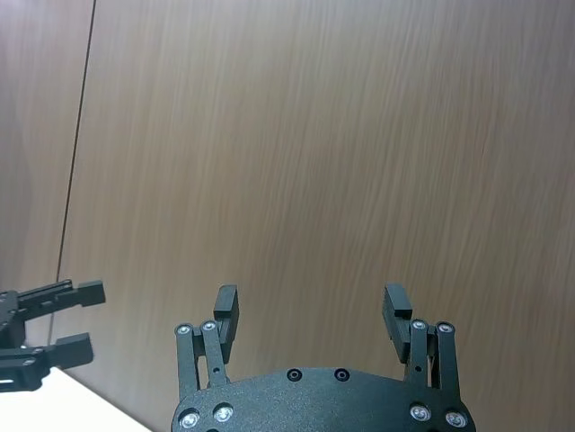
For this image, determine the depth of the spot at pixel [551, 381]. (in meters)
0.299 meters.
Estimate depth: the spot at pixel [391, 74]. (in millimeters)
The camera is 361 millimeters from the spot at pixel [391, 74].
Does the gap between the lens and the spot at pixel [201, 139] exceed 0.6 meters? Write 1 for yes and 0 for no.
0
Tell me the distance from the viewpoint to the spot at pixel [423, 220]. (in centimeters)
Around 34.7 centimeters.
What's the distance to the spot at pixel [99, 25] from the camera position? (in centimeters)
It's roughly 56.6 centimeters from the lens.
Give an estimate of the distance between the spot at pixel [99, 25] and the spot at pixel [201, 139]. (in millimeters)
I get 295 millimeters.
